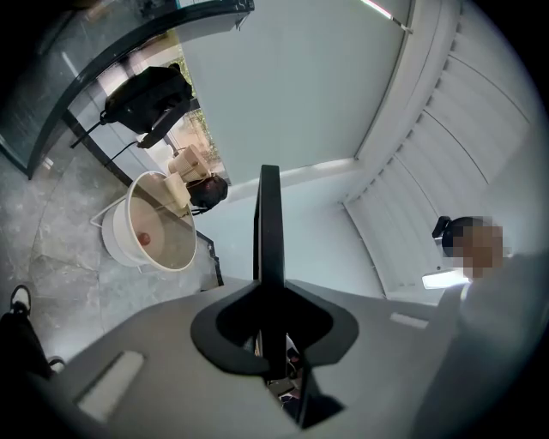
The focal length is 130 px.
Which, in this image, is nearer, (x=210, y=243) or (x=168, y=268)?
(x=168, y=268)

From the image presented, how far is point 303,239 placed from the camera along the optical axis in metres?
2.285

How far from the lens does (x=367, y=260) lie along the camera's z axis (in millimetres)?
2103

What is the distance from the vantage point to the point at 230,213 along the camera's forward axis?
1.578 m

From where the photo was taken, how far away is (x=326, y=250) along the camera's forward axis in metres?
2.199

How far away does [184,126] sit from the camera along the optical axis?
2.985 ft

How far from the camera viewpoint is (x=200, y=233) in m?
1.771

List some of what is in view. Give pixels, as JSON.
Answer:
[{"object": "tub", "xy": [117, 245]}]

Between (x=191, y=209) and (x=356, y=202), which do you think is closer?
(x=191, y=209)

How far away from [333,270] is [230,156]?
2.295 meters

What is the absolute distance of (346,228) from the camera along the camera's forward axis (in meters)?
2.359

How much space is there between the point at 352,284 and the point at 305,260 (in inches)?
38.97

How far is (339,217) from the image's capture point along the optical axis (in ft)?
8.043

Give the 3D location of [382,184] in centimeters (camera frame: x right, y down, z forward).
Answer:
(173.6, -53.0, 166.8)

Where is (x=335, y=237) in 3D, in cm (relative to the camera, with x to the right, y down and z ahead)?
(118.9, 36.1, 229.2)

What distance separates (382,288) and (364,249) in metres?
0.853

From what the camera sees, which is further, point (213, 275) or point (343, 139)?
point (213, 275)

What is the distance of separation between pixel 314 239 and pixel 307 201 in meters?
0.744
